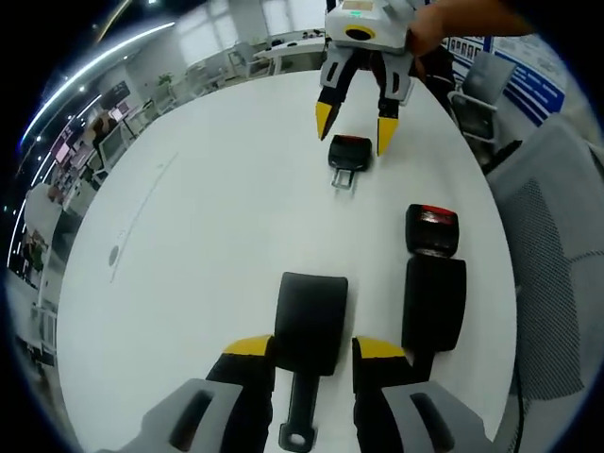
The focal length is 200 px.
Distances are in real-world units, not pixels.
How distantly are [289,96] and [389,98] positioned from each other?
0.928ft

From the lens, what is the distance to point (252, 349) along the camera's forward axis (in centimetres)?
8.8

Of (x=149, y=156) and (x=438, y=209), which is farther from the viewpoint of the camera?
(x=149, y=156)

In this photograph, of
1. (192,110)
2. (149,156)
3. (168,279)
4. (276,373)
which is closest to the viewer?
(276,373)

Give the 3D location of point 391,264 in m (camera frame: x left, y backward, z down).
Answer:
(-0.071, -0.165, 0.021)

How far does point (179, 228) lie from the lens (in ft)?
0.712

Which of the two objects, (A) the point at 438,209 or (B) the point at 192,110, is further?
(B) the point at 192,110

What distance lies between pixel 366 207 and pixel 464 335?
160 mm

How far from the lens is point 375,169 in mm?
218

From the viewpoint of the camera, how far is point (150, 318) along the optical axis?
6.36 inches

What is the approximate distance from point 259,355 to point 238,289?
98 millimetres

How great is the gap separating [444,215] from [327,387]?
0.567 feet

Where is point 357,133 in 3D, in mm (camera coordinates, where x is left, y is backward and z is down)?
(-68, -255, -156)

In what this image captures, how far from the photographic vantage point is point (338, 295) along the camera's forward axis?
132mm

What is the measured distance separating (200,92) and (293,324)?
310.9cm

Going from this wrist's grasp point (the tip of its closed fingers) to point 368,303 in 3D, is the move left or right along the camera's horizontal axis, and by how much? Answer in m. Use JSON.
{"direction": "right", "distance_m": 0.044}

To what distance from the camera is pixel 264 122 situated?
0.305 m

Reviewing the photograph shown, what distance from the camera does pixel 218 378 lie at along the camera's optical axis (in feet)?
0.201

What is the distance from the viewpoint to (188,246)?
0.663 ft

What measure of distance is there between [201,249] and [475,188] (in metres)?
0.345

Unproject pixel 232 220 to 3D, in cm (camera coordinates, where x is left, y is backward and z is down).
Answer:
(8.6, -20.9, -2.3)

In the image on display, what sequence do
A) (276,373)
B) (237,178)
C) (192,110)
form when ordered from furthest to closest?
(192,110) → (237,178) → (276,373)

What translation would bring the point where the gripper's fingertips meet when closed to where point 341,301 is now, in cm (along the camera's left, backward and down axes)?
(-1.7, -1.5, -1.7)

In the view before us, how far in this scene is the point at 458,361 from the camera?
0.374 ft

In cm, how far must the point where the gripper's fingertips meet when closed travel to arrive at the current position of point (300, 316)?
1.8

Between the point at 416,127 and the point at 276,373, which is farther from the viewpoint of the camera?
the point at 416,127

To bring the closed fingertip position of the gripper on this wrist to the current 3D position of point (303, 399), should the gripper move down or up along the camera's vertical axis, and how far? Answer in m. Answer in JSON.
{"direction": "down", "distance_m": 0.053}
